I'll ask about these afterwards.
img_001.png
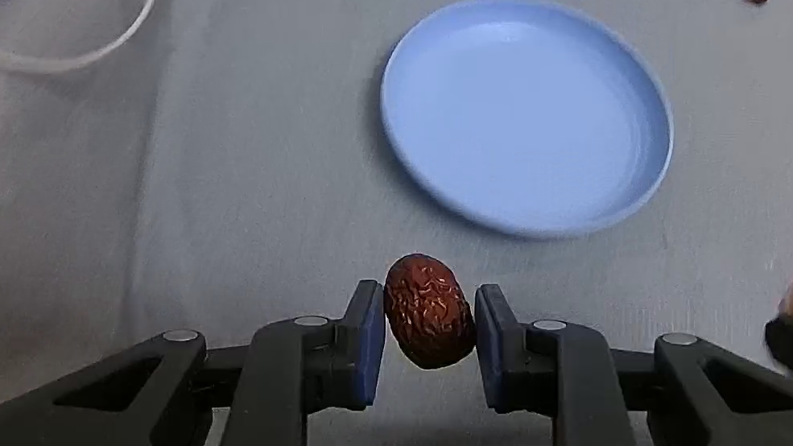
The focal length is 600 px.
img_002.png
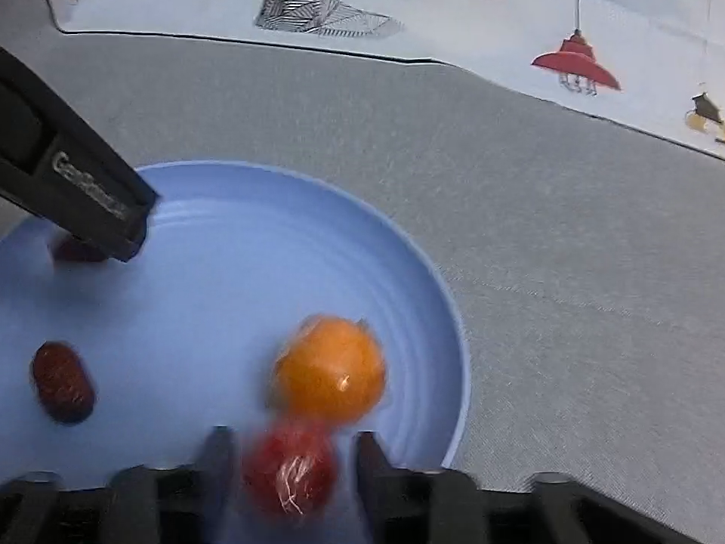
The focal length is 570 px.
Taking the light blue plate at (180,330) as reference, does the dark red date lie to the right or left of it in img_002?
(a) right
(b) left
b
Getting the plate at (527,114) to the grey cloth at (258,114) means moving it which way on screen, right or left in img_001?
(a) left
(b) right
a
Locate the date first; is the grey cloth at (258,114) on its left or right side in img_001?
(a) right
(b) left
b
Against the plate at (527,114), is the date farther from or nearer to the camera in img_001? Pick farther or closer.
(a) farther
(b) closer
b
